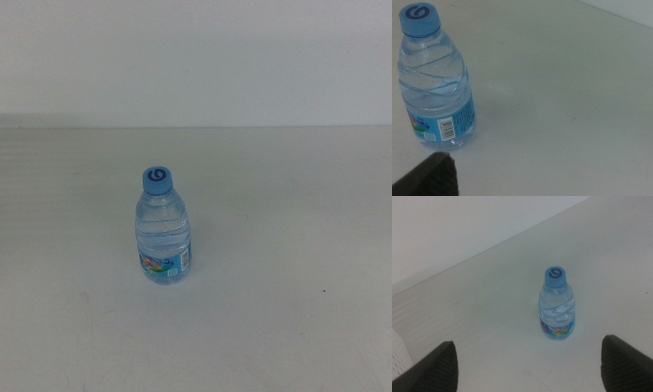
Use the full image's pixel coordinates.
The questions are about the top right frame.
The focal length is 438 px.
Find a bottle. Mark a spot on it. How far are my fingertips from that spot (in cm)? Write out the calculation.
Where the fingertips would meet: at (588, 182), depth ~ 11.9 cm
Bottle: at (436, 84), depth ~ 39.7 cm
Forward = object depth - fingertip depth = 39.7 - 11.9 = 27.8 cm
Right of the fingertips ~ -12.2 cm
Down from the fingertips ~ -1.4 cm
Total distance = sqrt(forward**2 + right**2 + down**2) = sqrt(27.8**2 + (-12.2)**2 + (-1.4)**2) = 30.4 cm
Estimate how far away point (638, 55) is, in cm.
60.6
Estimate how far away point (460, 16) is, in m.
0.653
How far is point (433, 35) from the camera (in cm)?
37.8
